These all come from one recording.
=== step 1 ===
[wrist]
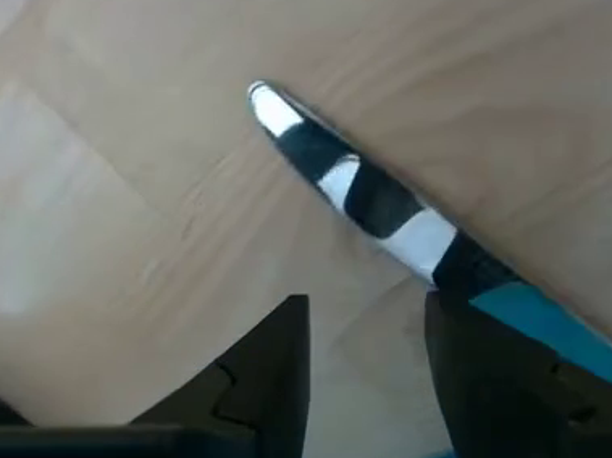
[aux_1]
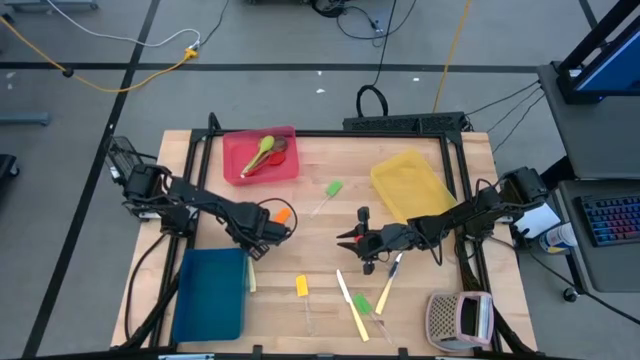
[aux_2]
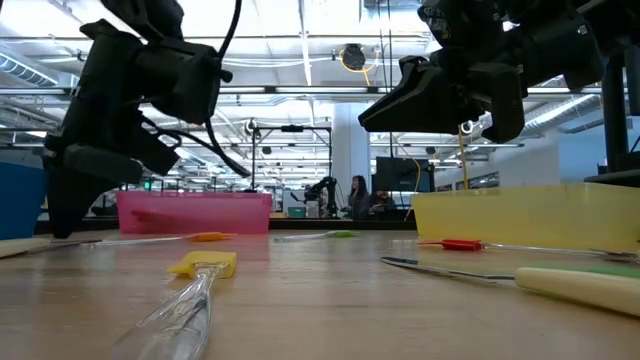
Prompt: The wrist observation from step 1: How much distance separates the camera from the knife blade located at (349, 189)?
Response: 11.5 cm.

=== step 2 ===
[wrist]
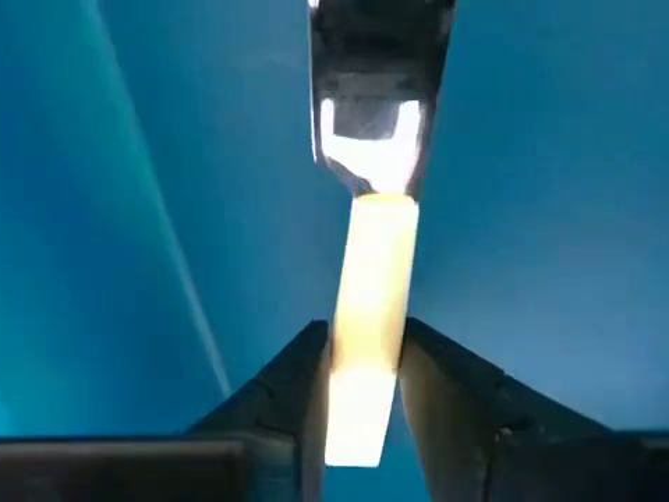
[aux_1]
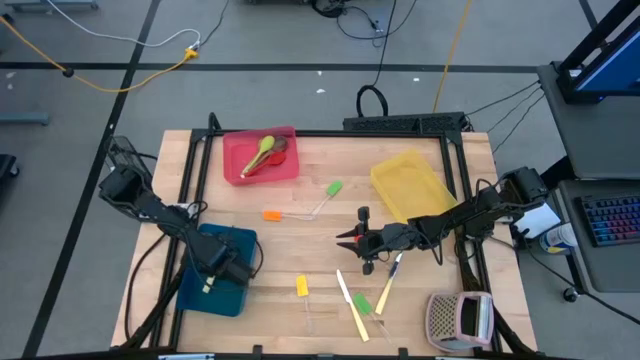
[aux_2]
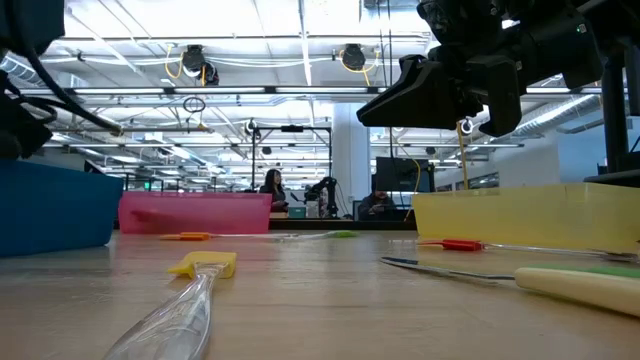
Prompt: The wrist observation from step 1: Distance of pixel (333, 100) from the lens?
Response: 10.9 cm.

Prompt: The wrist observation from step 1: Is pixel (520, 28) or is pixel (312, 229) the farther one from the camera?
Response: Pixel (312, 229).

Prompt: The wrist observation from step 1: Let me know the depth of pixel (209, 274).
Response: 14.9 cm.

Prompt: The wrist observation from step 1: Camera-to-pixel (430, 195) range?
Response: 11.4 cm.

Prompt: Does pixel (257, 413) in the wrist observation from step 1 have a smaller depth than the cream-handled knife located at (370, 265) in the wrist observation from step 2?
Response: Yes.

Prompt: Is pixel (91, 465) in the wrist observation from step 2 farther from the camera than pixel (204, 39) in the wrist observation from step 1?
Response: No.

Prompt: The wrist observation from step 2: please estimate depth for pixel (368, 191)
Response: 9.4 cm.

